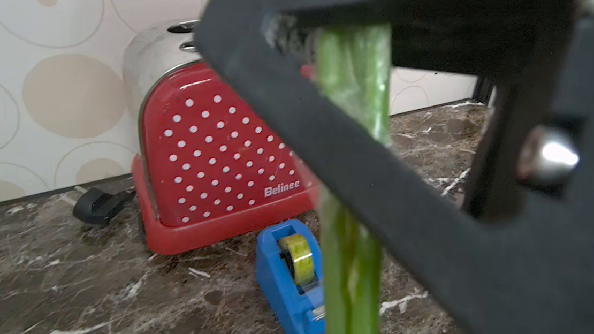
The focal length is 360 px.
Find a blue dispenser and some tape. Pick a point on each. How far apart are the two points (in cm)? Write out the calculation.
Blue dispenser: at (281, 307), depth ≈ 32.8 cm
Tape: at (298, 256), depth ≈ 33.1 cm
Offset across the image ≈ 4.6 cm
Depth offset = 33.1 − 32.8 = 0.3 cm
Straight-line distance = √(offset across the image² + depth offset²) = √(4.6² + 0.3²) = 4.6 cm
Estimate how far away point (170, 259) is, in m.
0.385
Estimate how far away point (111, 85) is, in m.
0.467
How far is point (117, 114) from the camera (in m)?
0.486
